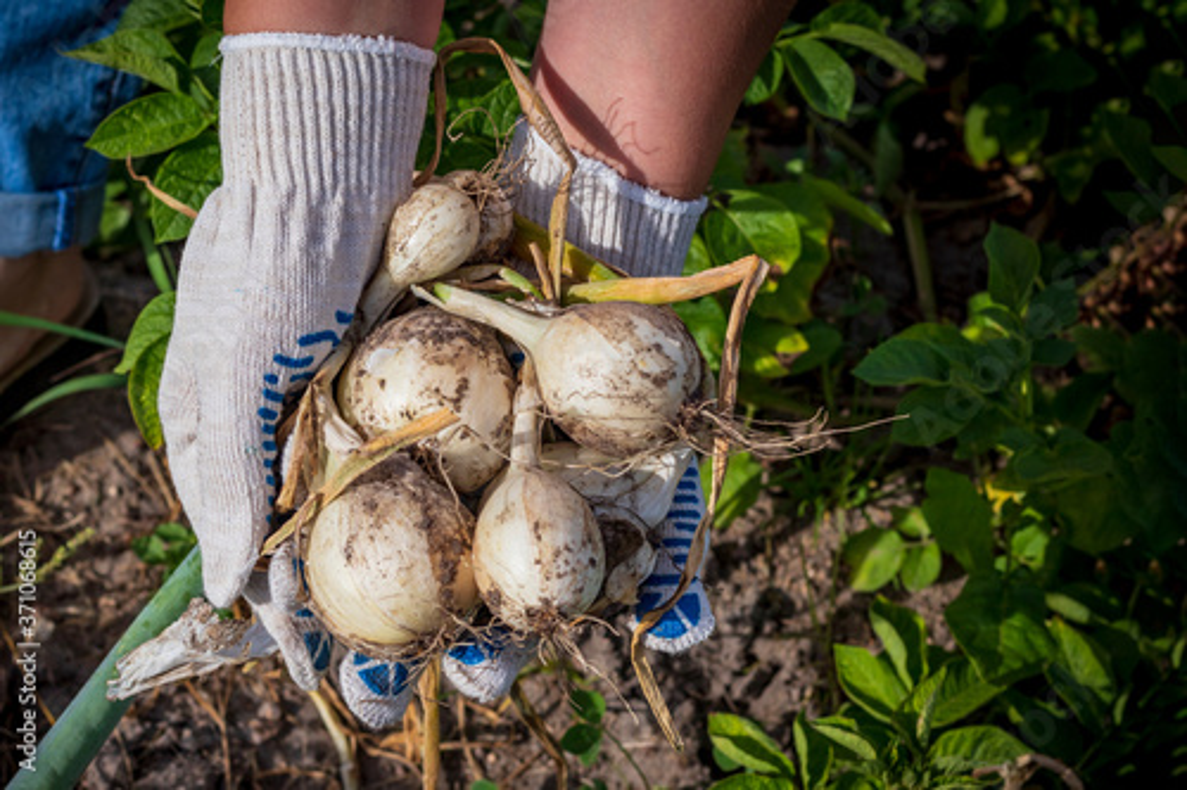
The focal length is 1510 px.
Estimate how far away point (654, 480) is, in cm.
55.5
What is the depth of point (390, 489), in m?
0.524
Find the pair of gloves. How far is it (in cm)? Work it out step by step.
Position in the image: (307, 300)
Opposite edges: (316, 39), (392, 722)
Span in pixels = sqrt((392 - 316)^2 + (722 - 39)^2) = 687 px
Physical span ≈ 25.0 cm
Depth = focal length * physical span / span in pixels = 1510 * 25.0 / 687 = 54.9 cm
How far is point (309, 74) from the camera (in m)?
0.534
